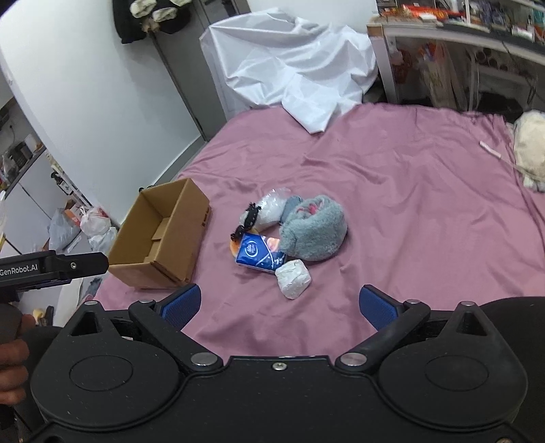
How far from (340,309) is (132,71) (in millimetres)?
1685

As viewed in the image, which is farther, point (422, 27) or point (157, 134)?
point (157, 134)

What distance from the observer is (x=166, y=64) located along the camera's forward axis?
1.353 metres

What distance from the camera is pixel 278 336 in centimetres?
30.7

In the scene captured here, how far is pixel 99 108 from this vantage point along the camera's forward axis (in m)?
1.078

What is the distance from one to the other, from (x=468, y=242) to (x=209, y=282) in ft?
1.347

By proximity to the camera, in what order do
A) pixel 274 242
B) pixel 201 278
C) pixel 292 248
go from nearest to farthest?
1. pixel 292 248
2. pixel 274 242
3. pixel 201 278

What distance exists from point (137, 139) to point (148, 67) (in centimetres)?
49.7

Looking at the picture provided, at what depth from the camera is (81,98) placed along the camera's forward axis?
0.960m

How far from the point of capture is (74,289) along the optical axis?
1.210 metres

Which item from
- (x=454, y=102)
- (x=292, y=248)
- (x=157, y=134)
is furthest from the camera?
(x=157, y=134)

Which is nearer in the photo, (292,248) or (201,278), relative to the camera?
(292,248)

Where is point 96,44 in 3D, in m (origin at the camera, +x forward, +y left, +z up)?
(0.895, 1.050, 1.038)

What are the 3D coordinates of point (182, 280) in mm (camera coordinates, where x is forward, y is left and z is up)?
(394, 161, -93)

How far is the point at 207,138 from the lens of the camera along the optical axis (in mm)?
1804

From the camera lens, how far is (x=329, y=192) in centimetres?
42.8

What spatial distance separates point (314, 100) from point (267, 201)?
0.457 m

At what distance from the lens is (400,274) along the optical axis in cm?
30.1

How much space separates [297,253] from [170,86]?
166.8 centimetres

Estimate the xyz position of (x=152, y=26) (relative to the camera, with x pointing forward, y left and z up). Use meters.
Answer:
(0.939, 0.691, 1.078)

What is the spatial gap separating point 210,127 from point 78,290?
1.440 metres

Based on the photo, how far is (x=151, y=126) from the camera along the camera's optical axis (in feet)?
4.668

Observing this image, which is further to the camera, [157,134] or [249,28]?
[157,134]
